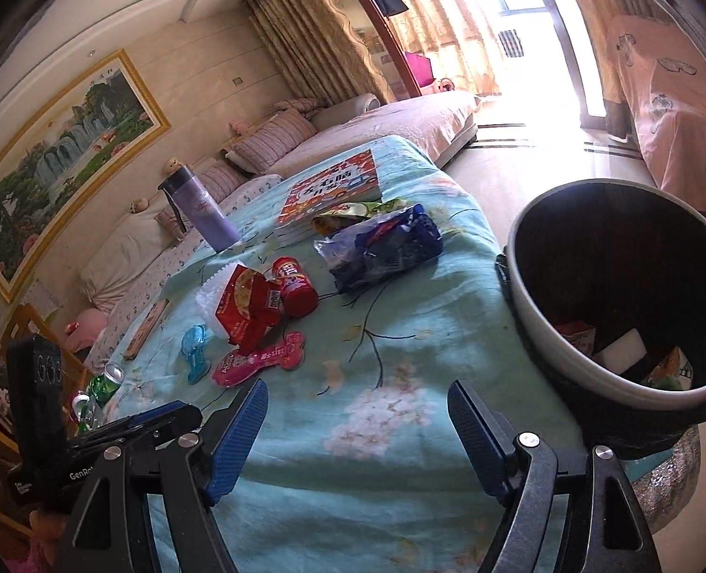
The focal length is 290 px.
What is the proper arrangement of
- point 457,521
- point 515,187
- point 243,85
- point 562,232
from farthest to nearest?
point 243,85, point 515,187, point 562,232, point 457,521

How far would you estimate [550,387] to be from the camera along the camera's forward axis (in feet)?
0.386

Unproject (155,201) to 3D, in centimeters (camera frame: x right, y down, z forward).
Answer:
(-157.2, -70.8, 186.1)

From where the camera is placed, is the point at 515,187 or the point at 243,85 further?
the point at 243,85

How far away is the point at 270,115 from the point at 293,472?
2.989m

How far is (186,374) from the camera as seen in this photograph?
0.300 metres

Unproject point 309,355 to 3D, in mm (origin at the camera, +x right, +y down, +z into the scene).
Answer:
(-35, 56, 230)

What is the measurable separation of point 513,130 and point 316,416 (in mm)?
2249

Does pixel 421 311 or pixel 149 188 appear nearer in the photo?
pixel 421 311

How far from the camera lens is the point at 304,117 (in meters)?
2.303

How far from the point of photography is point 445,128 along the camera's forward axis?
4.385ft

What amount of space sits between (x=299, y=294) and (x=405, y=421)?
0.509 feet

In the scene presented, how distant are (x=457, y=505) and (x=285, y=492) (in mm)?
105

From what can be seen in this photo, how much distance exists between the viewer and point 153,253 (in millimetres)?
1780

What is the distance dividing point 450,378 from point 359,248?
125 millimetres

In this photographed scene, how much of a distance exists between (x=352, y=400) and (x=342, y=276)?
10.7 cm

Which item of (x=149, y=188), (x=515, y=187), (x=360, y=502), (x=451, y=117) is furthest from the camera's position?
(x=149, y=188)

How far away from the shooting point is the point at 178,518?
40 mm

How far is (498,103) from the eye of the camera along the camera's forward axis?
225.7 centimetres

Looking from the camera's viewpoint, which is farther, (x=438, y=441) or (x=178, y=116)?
(x=178, y=116)

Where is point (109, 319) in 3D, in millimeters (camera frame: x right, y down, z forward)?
(-1633, 188, 1422)

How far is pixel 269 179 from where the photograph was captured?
1720 mm

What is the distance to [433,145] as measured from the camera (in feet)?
4.225
